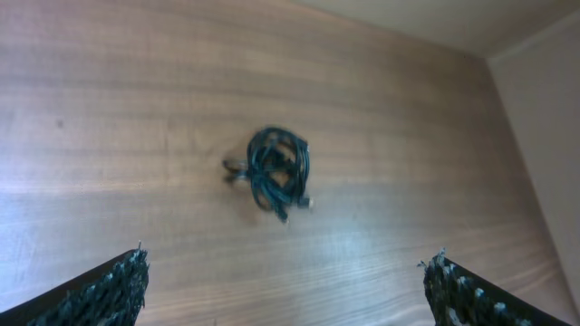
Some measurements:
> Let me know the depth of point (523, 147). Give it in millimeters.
approximately 833 millimeters
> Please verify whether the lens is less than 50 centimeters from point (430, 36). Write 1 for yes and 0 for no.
0
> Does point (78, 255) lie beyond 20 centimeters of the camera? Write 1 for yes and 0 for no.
1
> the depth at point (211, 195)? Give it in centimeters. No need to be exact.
approximately 40 centimeters
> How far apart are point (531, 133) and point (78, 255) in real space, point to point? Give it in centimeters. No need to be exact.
approximately 105 centimeters
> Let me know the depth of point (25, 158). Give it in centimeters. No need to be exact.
approximately 32 centimeters
